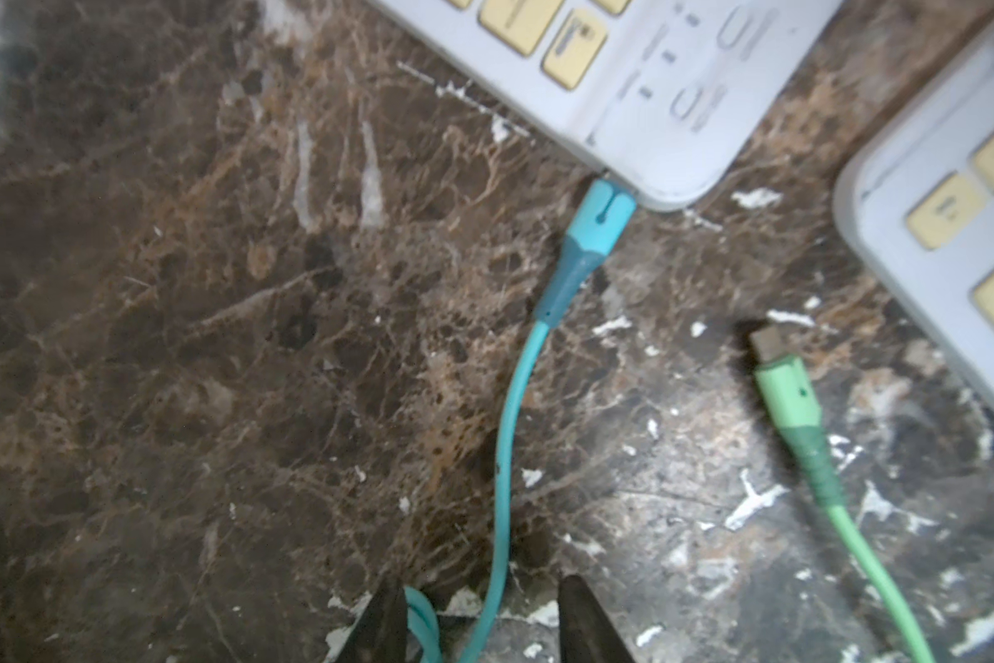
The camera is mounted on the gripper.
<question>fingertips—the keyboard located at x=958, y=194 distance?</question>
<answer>The fingertips are 131 millimetres from the keyboard located at x=958, y=194.</answer>
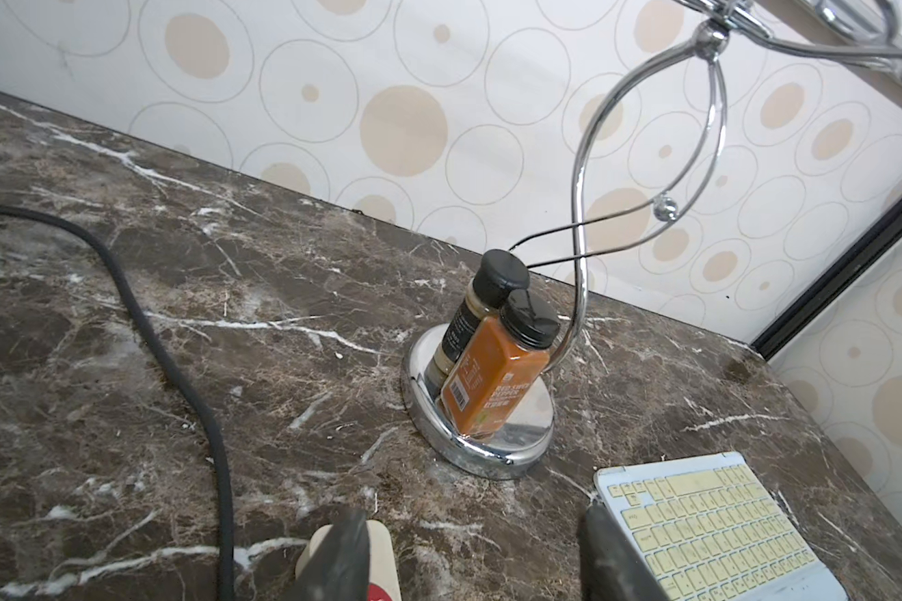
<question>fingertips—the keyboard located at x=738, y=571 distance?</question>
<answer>The fingertips are 430 millimetres from the keyboard located at x=738, y=571.</answer>
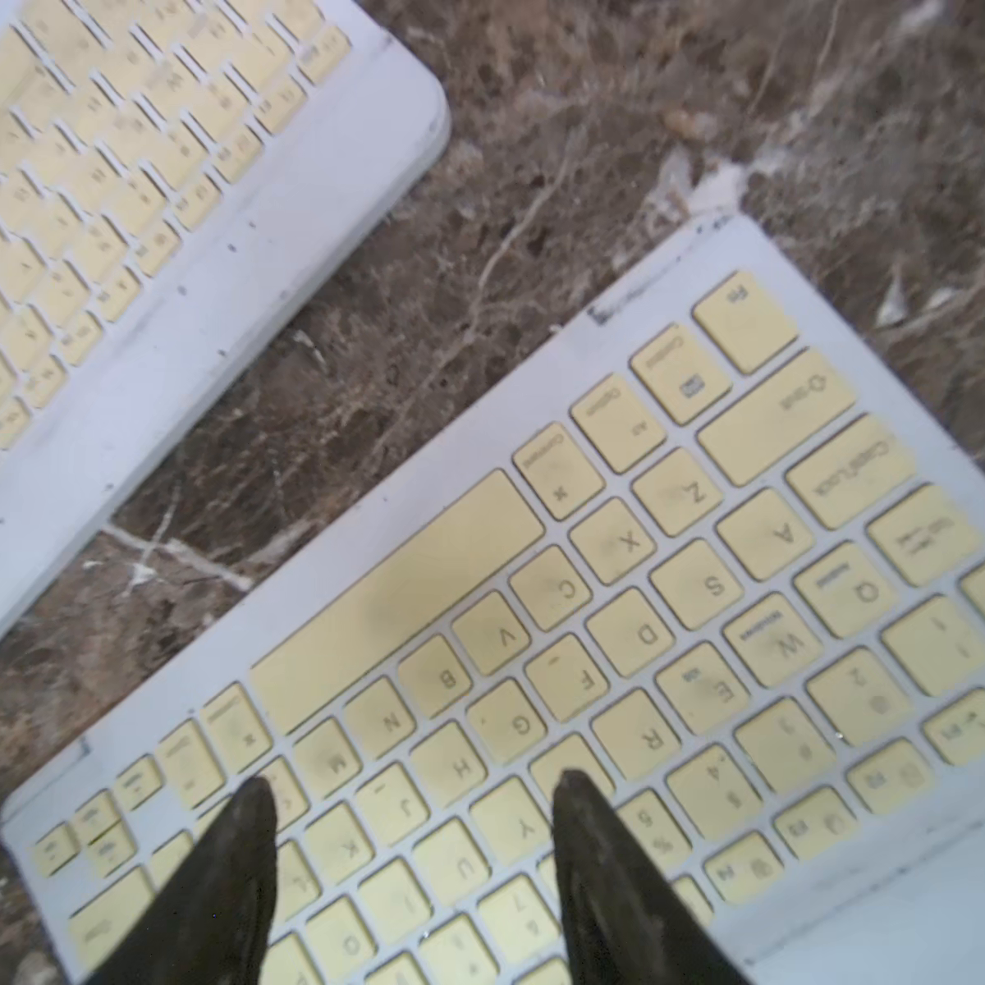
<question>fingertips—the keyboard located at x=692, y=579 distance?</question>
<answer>The fingertips are 72 millimetres from the keyboard located at x=692, y=579.</answer>
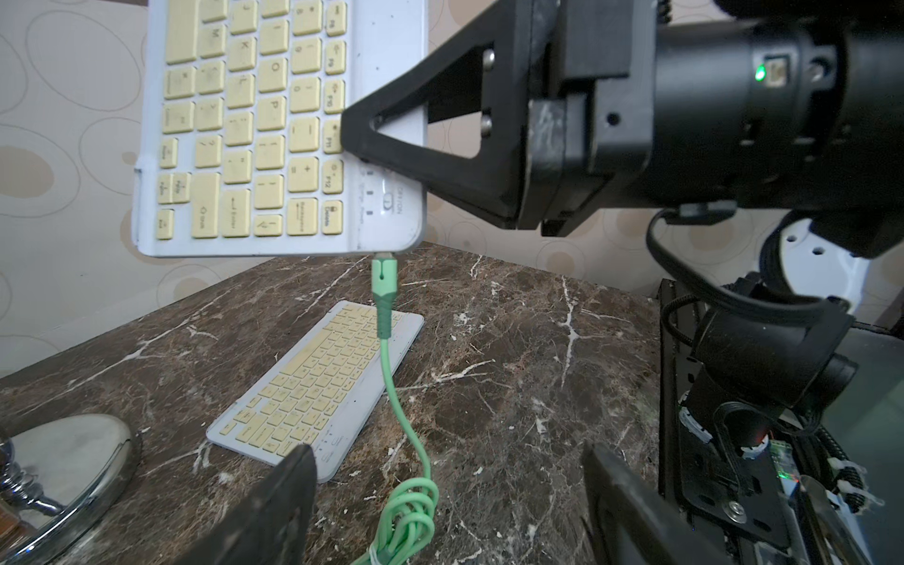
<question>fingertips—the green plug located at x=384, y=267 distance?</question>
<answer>The fingertips are 71 millimetres from the green plug located at x=384, y=267.</answer>
